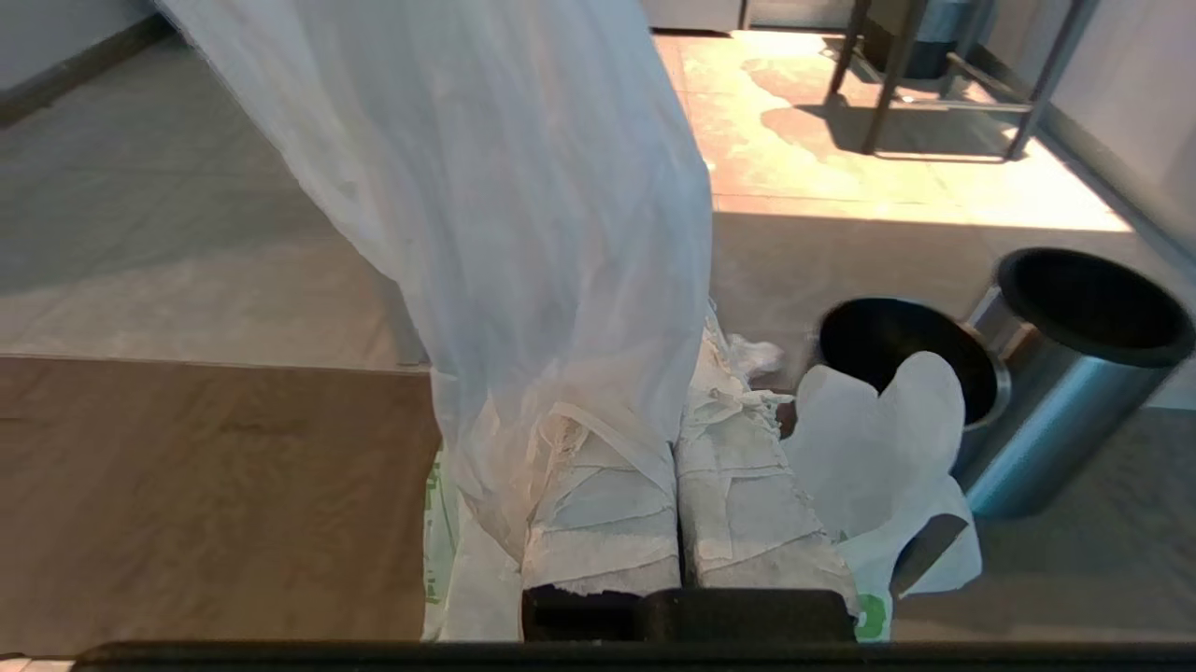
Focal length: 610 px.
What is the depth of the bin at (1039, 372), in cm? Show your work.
Physical span ≈ 21.0 cm
Endpoints: (974, 310), (1107, 437)
Span in pixels = sqrt((1107 - 974)^2 + (437 - 310)^2) = 184 px
Depth = focal length * physical span / span in pixels = 610 * 21.0 / 184 = 69.6 cm
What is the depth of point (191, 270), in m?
1.175
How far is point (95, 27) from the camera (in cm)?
185.6
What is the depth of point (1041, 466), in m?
0.764
